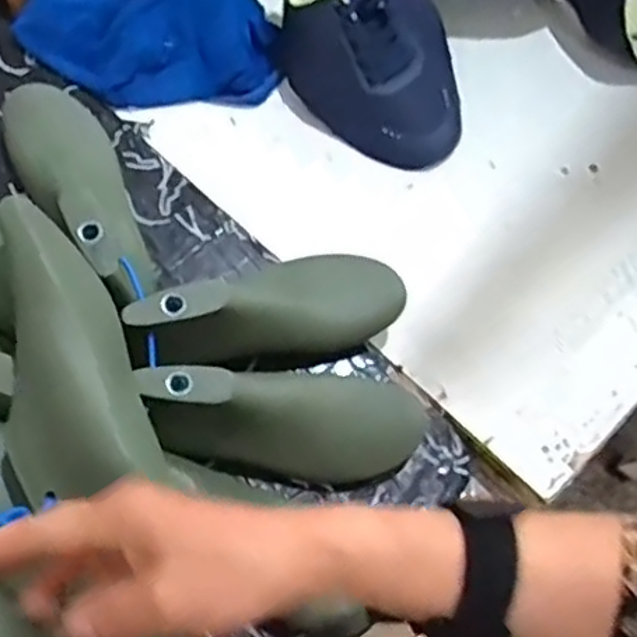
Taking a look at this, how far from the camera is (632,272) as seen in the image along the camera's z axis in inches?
24.82

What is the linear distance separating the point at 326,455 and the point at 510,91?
34.8 cm

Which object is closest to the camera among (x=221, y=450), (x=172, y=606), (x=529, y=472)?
(x=172, y=606)

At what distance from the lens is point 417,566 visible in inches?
12.32

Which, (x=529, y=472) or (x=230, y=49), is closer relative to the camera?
(x=529, y=472)

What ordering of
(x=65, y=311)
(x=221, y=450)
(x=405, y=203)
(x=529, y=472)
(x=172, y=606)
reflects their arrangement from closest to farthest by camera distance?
(x=172, y=606) < (x=65, y=311) < (x=221, y=450) < (x=529, y=472) < (x=405, y=203)

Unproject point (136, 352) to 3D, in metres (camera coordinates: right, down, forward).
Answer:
(-0.109, 0.020, 0.462)

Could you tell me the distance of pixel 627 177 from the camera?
66.4 centimetres

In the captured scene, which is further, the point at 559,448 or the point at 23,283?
the point at 559,448

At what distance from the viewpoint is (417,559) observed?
31.3cm

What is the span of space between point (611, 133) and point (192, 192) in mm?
337

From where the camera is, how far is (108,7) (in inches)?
24.24

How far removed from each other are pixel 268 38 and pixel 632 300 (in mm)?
346

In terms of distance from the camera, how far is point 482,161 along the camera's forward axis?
65.2 centimetres

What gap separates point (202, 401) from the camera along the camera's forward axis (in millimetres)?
446

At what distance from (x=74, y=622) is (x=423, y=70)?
48.0 centimetres

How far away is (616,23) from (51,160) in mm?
455

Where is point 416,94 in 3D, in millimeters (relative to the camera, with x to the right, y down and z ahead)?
(71, -167, 626)

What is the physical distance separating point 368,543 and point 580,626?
8.8 centimetres

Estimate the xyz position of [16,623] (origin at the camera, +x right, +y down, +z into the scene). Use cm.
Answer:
(-13.9, 14.0, 34.1)

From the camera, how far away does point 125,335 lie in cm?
45.9

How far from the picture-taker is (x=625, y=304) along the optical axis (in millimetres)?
613

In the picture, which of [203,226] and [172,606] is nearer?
[172,606]
